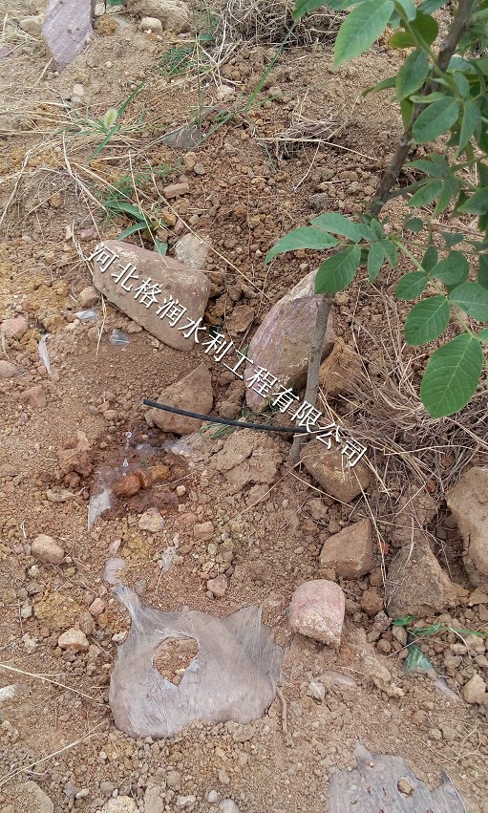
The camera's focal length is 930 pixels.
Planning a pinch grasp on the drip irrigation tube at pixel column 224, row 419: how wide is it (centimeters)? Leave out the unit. 0.7
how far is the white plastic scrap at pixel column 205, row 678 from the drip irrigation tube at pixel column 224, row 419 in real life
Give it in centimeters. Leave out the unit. 32.6
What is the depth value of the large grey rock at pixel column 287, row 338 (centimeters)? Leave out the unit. 114.0
